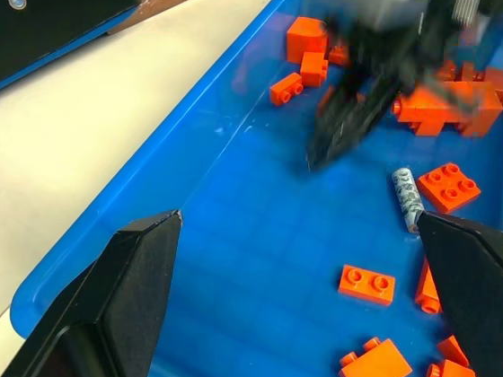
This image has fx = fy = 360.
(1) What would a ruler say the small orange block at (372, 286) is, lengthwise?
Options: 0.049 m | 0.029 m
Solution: 0.029 m
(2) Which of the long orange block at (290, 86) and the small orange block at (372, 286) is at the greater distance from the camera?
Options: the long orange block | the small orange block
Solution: the long orange block
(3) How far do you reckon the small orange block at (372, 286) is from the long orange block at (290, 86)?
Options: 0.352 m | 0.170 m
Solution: 0.170 m
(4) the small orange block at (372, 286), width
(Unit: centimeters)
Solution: 1.6 cm.
